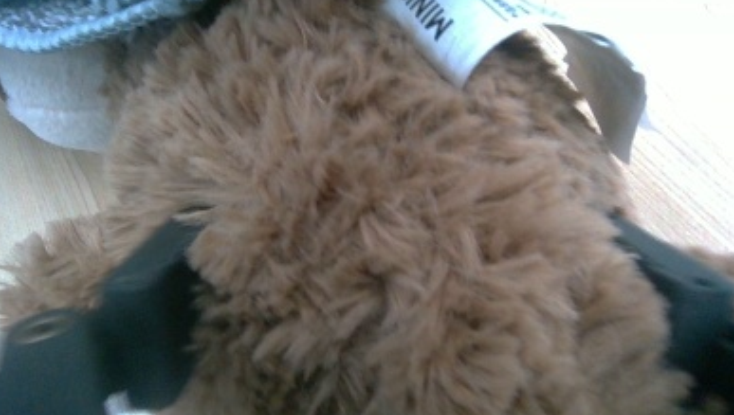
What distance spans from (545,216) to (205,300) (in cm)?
6.2

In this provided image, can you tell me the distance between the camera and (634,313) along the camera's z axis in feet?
0.22

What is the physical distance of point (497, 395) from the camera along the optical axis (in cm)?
6.3

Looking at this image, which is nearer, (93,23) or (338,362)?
(338,362)

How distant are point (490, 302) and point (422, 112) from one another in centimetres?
3.6

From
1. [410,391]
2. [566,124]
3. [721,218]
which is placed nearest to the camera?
[410,391]

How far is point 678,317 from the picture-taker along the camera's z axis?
2.64 inches

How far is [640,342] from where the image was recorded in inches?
2.61

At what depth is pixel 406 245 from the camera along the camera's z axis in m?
0.07

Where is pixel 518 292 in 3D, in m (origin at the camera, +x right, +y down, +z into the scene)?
(0.025, 0.014, 0.068)

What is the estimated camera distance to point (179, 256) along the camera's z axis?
70 mm

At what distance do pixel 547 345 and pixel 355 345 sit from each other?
3.0 cm

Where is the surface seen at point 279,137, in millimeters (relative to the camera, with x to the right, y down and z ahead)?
(-17, -13, 78)

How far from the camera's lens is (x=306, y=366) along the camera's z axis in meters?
0.07

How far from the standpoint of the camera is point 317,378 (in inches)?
2.70

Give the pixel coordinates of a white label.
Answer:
[446,16]

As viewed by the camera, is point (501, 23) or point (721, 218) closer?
point (501, 23)

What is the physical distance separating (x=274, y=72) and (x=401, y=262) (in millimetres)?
47
